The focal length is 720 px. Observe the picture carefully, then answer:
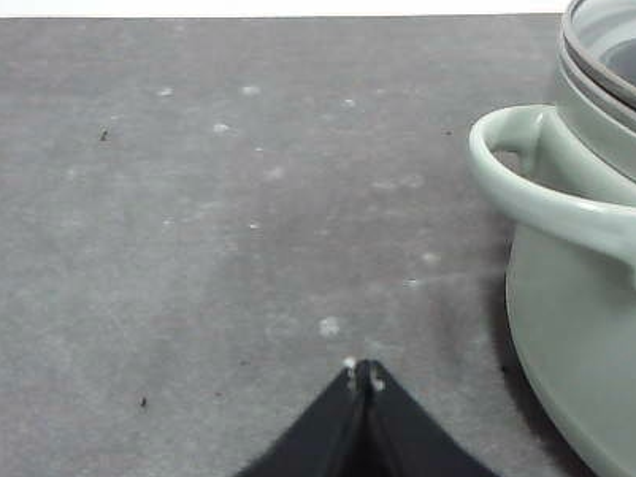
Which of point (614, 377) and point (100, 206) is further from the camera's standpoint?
point (100, 206)

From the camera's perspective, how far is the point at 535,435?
0.889 feet

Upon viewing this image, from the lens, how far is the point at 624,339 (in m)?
0.199

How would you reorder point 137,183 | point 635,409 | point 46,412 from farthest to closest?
1. point 137,183
2. point 46,412
3. point 635,409

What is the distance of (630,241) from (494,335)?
0.152m

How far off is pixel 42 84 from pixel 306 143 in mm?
238

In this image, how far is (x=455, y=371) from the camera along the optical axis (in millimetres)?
301

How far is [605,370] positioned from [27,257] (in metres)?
0.291

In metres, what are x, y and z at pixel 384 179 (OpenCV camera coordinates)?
(0.041, -0.037, 0.446)

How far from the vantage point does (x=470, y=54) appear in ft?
2.078

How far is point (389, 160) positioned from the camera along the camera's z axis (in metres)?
0.467

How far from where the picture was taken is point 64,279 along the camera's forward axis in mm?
364

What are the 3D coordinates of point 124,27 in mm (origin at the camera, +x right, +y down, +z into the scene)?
(-186, -204, 713)

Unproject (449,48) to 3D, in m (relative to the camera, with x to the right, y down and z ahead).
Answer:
(0.120, -0.174, 0.651)

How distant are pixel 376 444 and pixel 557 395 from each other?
15.3 cm

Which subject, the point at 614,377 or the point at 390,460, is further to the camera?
the point at 614,377

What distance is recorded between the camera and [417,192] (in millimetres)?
431

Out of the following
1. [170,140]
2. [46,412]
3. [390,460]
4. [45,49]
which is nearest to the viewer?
[390,460]

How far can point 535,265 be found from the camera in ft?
0.809

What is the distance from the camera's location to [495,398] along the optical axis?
0.288 m

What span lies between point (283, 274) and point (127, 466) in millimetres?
127

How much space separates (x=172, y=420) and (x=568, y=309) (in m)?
0.157

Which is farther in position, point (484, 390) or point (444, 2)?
point (444, 2)
